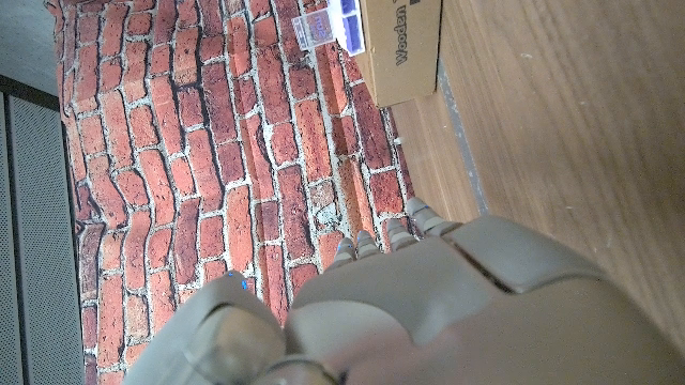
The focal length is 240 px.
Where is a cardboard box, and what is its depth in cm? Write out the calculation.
Location: (398, 60)
Opposite edges: (366, 50), (437, 55)
Size in the image = sqrt((437 - 366)^2 + (55 - 50)^2) = 71 px
True size ≈ 7.1 cm
Depth = focal length * true size / size in the image = 240 * 7.1 / 71 = 24.0 cm
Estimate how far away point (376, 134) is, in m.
0.517
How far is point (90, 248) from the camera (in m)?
0.592
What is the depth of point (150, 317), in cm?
53.2
